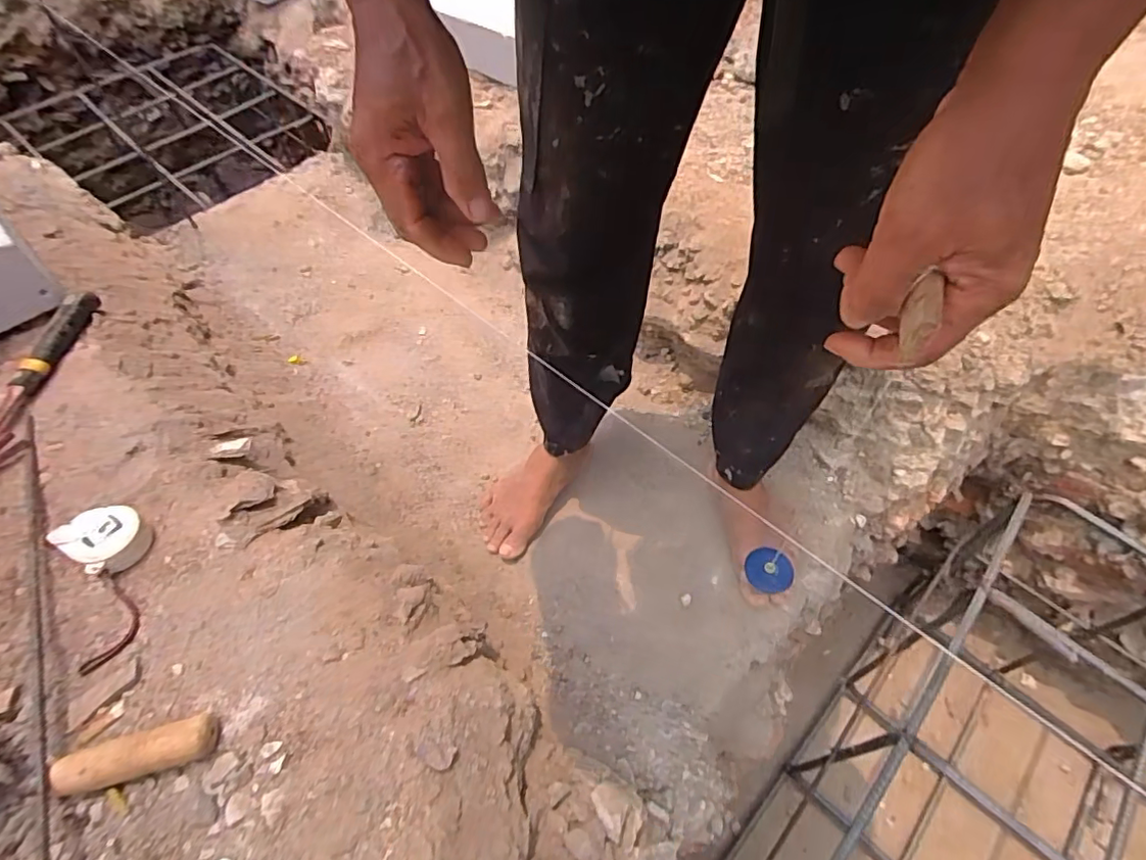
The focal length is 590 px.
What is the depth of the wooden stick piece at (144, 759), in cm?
46.4
